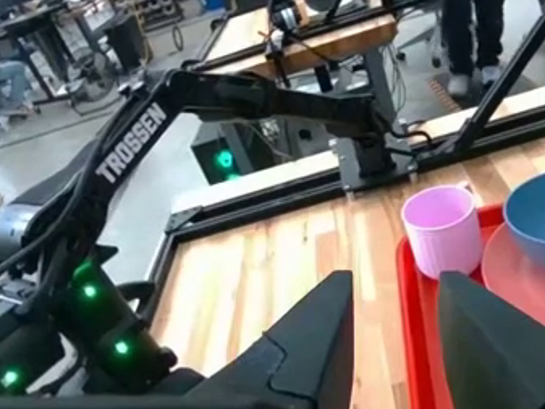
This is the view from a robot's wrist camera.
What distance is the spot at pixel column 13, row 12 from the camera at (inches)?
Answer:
216.4
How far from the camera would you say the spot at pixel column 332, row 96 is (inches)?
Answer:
29.6
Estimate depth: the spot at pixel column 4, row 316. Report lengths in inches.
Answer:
17.9
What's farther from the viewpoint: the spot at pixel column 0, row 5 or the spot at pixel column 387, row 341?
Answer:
spot at pixel column 0, row 5
